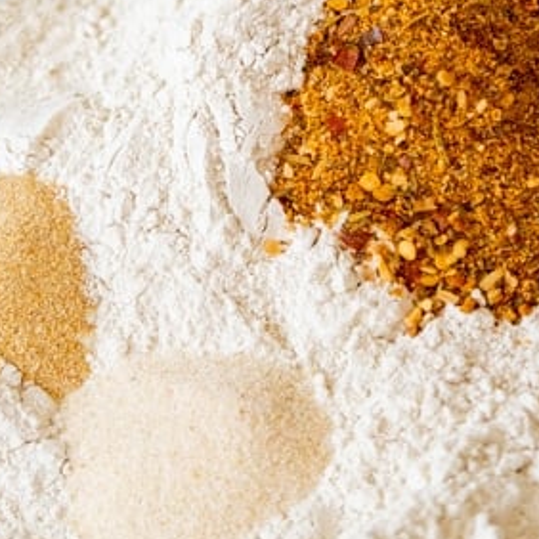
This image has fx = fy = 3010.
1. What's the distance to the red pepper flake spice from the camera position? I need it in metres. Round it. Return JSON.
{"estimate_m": 0.49}
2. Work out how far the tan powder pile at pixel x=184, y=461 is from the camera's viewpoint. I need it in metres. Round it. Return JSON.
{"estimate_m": 0.47}
